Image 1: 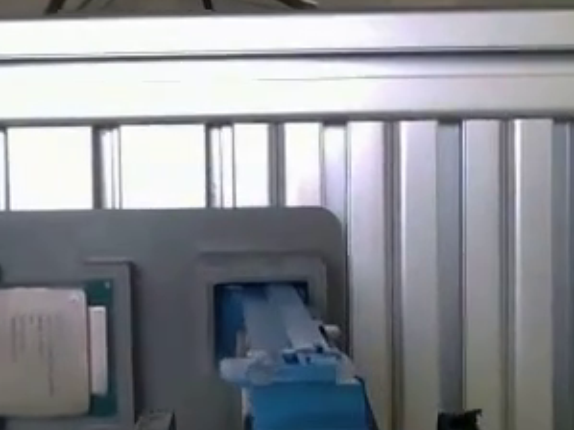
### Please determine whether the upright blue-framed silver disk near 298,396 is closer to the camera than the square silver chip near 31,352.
Yes

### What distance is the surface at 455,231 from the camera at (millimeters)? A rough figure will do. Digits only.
270

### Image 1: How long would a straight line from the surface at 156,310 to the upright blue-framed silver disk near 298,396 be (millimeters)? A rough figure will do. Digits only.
129

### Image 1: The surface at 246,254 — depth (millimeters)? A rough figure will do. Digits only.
254

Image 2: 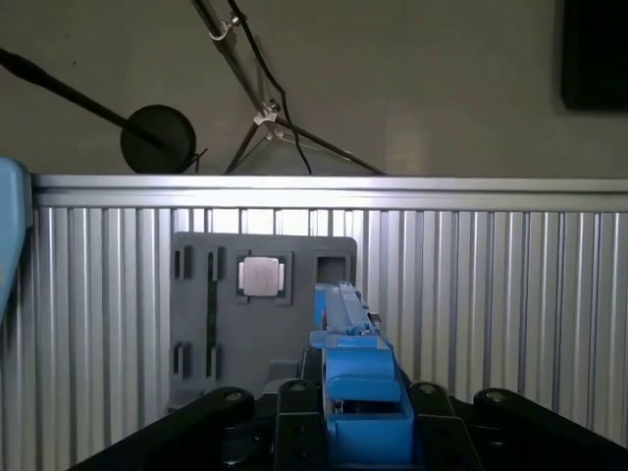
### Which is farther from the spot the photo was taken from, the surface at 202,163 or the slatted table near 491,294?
surface at 202,163

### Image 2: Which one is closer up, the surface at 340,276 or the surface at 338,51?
surface at 340,276

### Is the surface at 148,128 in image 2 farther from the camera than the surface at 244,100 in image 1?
Yes

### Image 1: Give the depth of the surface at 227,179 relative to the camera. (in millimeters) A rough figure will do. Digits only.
264

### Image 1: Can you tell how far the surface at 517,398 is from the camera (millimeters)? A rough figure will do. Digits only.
272

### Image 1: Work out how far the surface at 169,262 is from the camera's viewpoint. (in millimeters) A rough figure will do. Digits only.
256

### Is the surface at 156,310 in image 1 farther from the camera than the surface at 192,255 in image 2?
No

